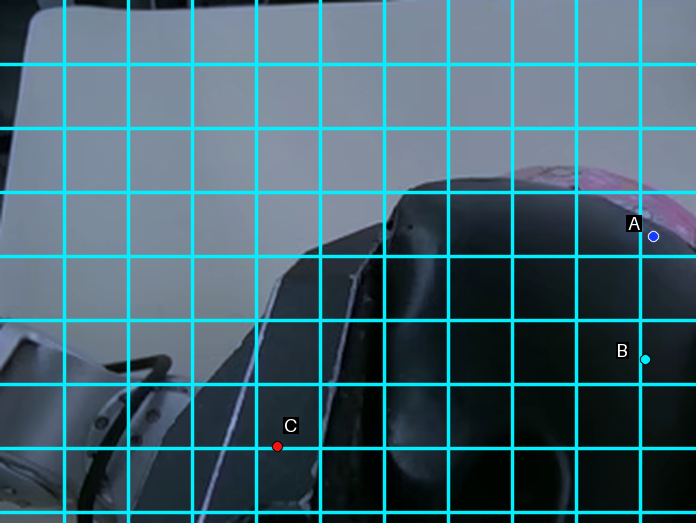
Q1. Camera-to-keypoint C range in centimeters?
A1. 6.3 cm

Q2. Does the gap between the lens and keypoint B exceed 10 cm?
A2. Nope

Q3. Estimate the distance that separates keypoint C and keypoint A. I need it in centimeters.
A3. 4.3 cm

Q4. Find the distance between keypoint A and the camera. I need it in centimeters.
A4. 8.2 cm

